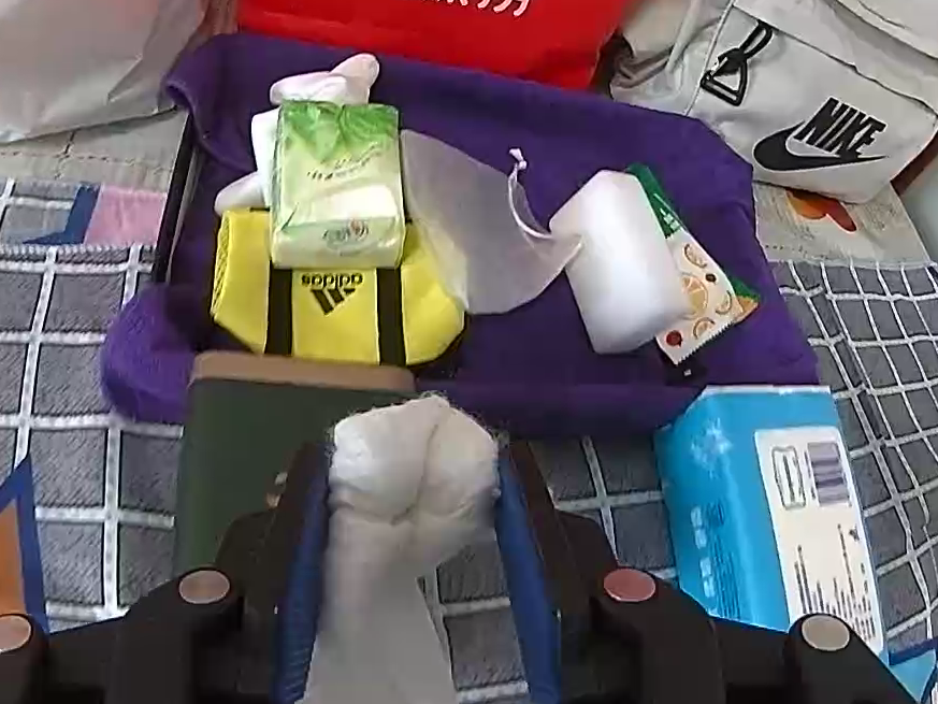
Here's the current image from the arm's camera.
foreground pick, the white drawstring pouch near <754, 40> vs the green tissue pack: green tissue pack
true width of the green tissue pack (cm): 5.3
